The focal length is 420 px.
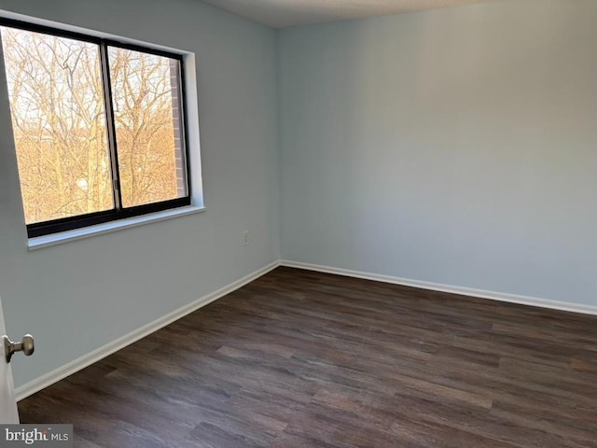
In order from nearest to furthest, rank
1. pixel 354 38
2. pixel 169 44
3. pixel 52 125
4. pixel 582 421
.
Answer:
pixel 582 421
pixel 52 125
pixel 169 44
pixel 354 38

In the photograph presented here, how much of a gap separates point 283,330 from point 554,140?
8.35ft

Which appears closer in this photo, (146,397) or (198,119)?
(146,397)

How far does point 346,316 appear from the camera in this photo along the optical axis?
3332 mm

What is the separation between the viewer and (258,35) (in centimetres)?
393

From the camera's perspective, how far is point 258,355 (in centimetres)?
276

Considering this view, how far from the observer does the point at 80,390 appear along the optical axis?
2.36 m

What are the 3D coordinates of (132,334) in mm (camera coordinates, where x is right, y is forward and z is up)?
(-1152, 2924, -769)

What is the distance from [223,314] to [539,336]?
234cm

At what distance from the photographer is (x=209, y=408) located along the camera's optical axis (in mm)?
2213

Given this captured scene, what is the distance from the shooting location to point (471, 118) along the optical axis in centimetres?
350

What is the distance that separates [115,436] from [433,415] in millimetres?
1562

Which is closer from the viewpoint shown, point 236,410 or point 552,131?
point 236,410

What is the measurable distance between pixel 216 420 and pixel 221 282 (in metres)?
1.73

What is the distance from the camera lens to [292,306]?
3.54m

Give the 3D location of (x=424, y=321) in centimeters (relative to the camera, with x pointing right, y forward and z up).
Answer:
(97, 322, -75)

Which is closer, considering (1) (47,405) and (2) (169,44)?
(1) (47,405)

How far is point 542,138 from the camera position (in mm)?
3287

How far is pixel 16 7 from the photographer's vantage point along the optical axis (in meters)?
2.12

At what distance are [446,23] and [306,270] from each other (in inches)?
103

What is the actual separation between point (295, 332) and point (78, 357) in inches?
55.5

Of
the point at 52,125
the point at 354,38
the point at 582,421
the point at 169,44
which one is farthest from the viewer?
the point at 354,38

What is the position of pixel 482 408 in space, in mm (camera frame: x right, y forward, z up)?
(956, 2182, -956)
